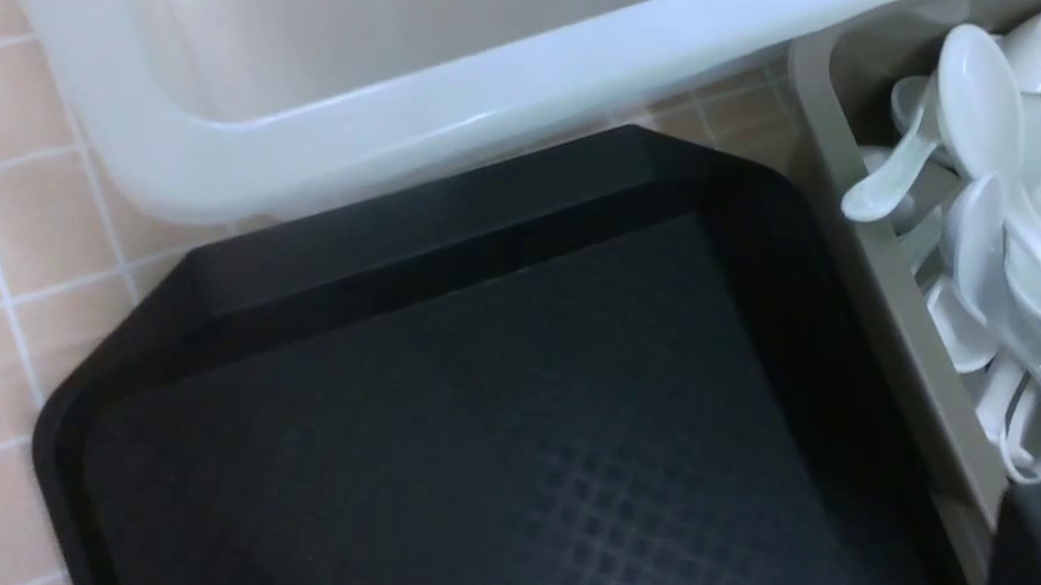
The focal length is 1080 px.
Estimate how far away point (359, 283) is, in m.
0.391
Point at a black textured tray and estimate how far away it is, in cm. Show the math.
Location: (474, 445)
Opposite edges: (45, 411), (895, 411)
Apparent size = 895 - 45 = 850 px
True size ≈ 31.9 cm
Distance from the camera = focal length * true size / apparent size = 1080 * 31.9 / 850 = 40.5 cm
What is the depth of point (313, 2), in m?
0.434
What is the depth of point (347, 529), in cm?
39.5
